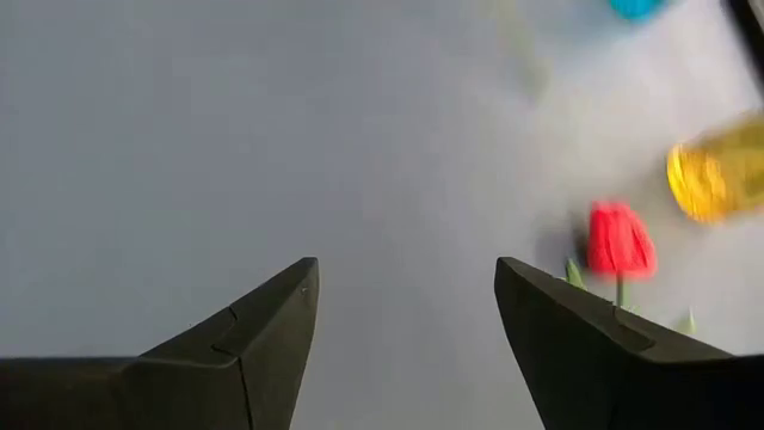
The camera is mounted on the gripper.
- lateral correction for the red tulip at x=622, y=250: Right
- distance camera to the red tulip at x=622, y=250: 217 mm
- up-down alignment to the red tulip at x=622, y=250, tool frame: Down by 41 mm
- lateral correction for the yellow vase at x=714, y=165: Right
